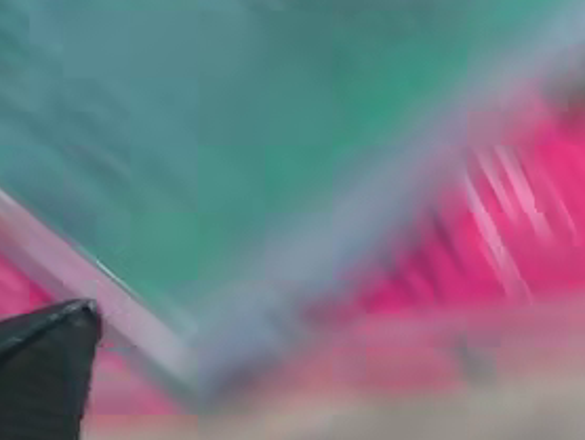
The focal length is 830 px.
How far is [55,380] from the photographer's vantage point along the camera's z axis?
0.087m

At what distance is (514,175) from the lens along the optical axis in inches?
8.27

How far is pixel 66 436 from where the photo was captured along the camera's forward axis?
0.090m

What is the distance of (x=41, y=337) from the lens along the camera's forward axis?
3.29 inches

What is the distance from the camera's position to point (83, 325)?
0.097 metres

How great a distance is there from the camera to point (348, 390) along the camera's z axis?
0.591 ft

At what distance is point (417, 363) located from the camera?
18.5 centimetres

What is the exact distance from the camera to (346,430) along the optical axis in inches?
6.83
